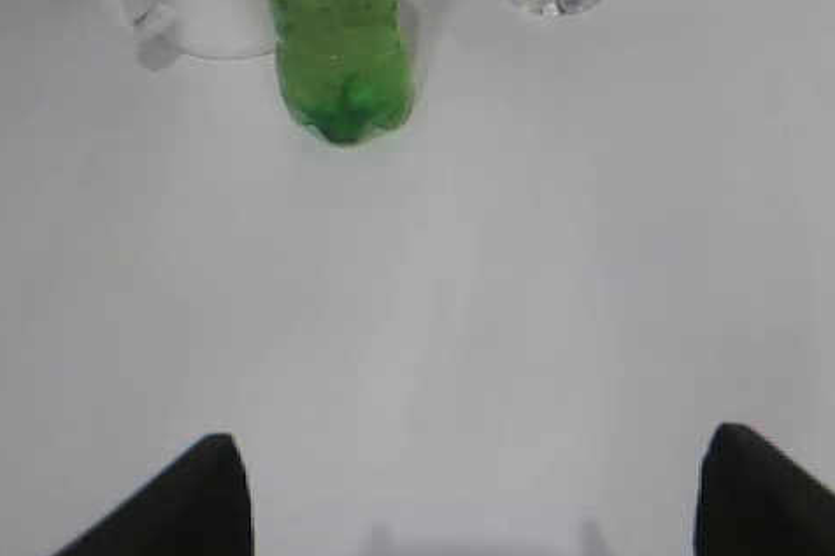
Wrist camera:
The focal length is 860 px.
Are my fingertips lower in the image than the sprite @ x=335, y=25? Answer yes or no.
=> Yes
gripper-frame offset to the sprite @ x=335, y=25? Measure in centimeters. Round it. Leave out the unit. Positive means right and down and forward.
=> -5, -4, 24
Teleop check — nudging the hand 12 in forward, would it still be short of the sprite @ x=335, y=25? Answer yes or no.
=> No
